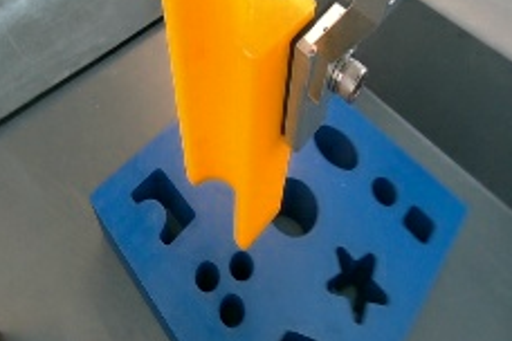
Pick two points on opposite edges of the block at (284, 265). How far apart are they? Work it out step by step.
Real size ≈ 24.0 cm
Opposite edges: (172, 337), (428, 175)
Size in pixels = sqrt((428 - 172)^2 + (337 - 175)^2) = 303 px
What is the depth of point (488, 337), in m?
0.296
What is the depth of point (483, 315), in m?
0.305
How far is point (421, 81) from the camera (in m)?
0.382
